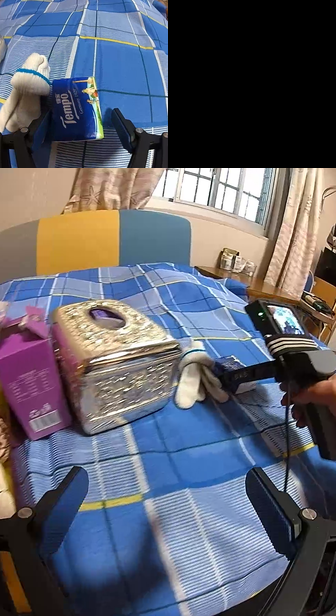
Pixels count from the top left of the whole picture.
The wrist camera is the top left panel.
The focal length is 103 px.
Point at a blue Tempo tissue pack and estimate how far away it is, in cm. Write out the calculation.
Pixel: (78, 108)
Opposite edges: (51, 110), (99, 108)
Apparent size = √((99 − 51)² + (110 − 108)²) = 48 px
True size ≈ 5.0 cm
Distance = focal length × true size / apparent size = 103 × 5.0 / 48 = 10.7 cm
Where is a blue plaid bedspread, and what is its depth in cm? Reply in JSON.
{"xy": [117, 58], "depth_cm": 16.7}
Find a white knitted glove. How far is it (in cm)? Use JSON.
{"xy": [25, 91], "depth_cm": 10.0}
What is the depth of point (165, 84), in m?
0.142
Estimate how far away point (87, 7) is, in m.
0.269
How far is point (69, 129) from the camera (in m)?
0.092
